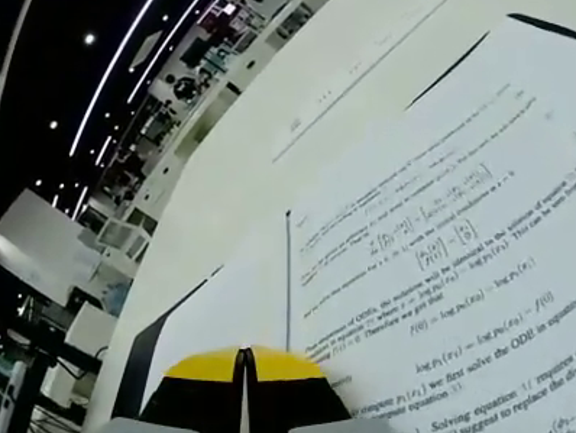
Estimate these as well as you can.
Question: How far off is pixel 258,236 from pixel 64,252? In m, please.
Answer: approx 4.484 m

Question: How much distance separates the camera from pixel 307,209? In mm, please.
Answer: The camera is 186 mm from pixel 307,209.

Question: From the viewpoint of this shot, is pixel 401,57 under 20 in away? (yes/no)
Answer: Yes.

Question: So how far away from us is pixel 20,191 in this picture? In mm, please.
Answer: Somewhere near 3550 mm.

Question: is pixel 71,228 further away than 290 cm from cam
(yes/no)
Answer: Yes.

